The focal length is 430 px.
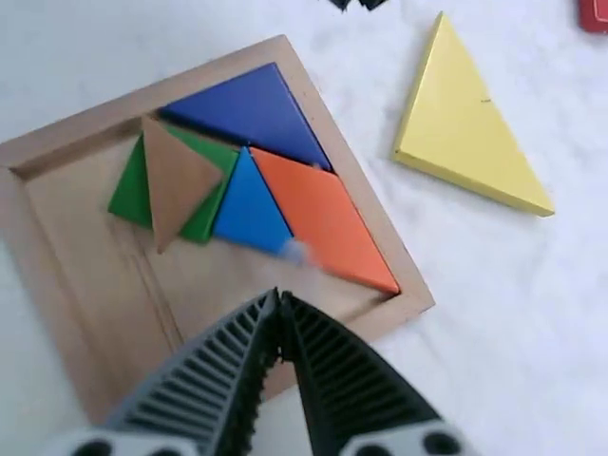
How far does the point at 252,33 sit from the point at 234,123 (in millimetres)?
39

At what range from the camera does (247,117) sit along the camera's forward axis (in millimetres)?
149

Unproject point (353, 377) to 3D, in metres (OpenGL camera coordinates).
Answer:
(0.012, -0.031, -0.086)

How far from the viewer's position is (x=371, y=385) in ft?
0.28

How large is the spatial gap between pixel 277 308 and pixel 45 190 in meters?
0.09

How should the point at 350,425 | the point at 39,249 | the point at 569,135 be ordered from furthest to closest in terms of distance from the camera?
the point at 569,135 → the point at 39,249 → the point at 350,425

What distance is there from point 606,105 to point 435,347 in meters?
0.11

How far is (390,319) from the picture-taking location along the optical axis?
0.474 feet

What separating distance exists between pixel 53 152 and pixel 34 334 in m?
0.06

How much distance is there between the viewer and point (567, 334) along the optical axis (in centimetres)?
15.5

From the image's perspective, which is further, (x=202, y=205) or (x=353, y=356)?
(x=202, y=205)

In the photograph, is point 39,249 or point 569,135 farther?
point 569,135

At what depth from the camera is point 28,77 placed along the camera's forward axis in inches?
5.91

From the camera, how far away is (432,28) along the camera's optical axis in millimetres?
161

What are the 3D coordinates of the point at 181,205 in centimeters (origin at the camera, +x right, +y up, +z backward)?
(-3.6, 0.5, -13.8)

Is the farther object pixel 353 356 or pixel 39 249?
pixel 39 249

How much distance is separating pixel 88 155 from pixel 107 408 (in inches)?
3.21

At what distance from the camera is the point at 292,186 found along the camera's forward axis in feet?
0.48

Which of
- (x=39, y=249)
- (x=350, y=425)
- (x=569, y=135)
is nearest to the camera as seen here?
(x=350, y=425)

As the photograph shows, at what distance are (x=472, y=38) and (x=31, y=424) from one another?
0.20 m

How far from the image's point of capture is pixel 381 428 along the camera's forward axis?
75 millimetres

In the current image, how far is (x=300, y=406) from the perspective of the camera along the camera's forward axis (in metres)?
0.14

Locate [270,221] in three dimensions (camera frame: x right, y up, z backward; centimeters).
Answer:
(-0.8, 0.0, -14.3)
